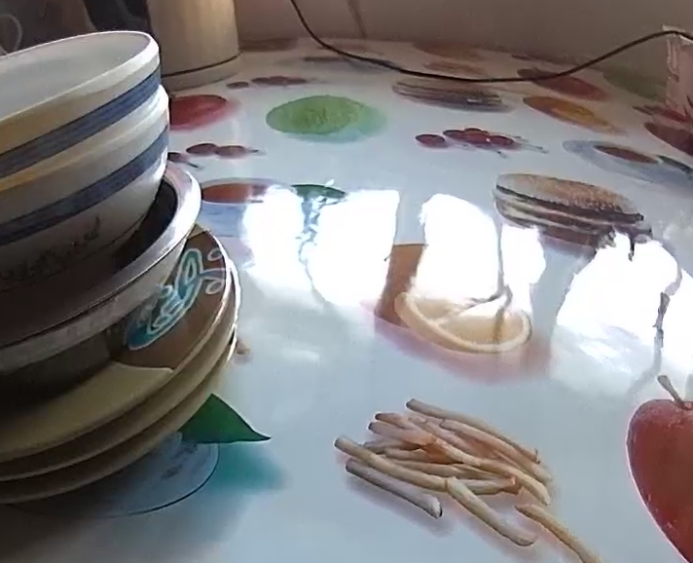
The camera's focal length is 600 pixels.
Q: Is point (430, 419) nearer the camera than point (415, 279) is? (yes/no)
A: Yes
Q: For the log: distance between point (415, 279) and point (417, 286)? Tell me briefly.
A: Measured in 3D, the distance from point (415, 279) to point (417, 286) is 6 mm.
Q: So how far away from us is point (323, 493) in this picture? Tell me briefly.
A: The distance from the camera to point (323, 493) is 166 mm.
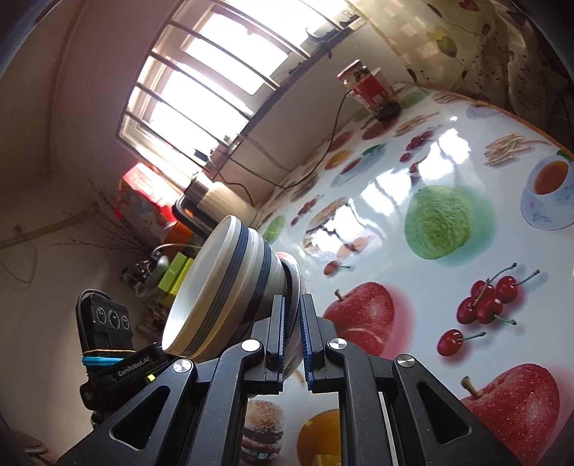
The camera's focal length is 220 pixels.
Q: Is point (241, 125) nearer the camera than point (419, 80) is? (yes/no)
A: No
Q: For the log: distance between point (345, 115) and point (441, 350)? Tell me briefly.
A: Measured in 3D, the distance from point (345, 115) to point (441, 350) is 647 mm.
Q: So how far away from us is point (288, 431) in this picture? Tell me briefly.
A: The distance from the camera to point (288, 431) is 146 mm.
